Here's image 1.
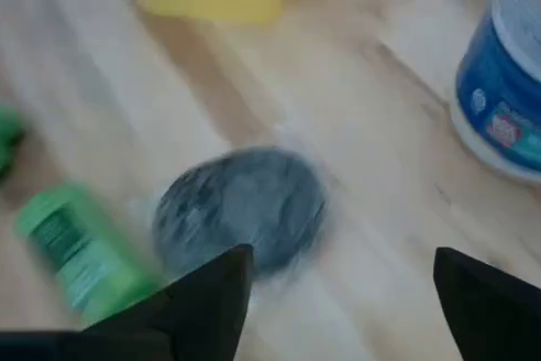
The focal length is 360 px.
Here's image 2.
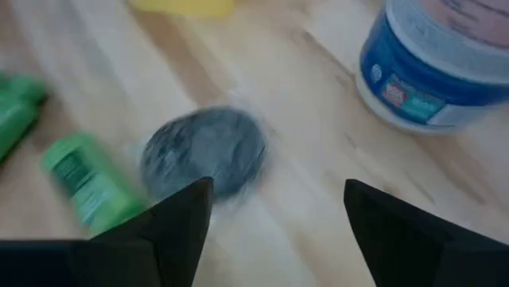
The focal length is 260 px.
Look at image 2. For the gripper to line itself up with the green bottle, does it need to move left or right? left
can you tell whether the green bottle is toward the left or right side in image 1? left
